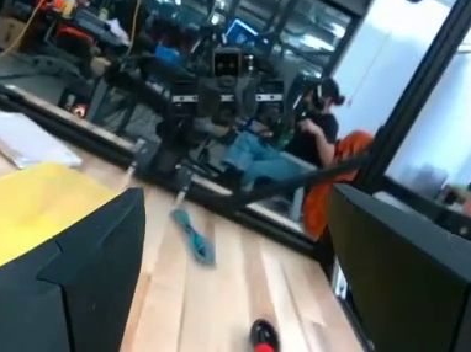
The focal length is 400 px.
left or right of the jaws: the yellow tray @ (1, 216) Left.
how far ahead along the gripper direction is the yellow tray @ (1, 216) 28.7cm.
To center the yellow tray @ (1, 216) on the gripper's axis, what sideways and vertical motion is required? Left by 23.0cm and down by 18.1cm.
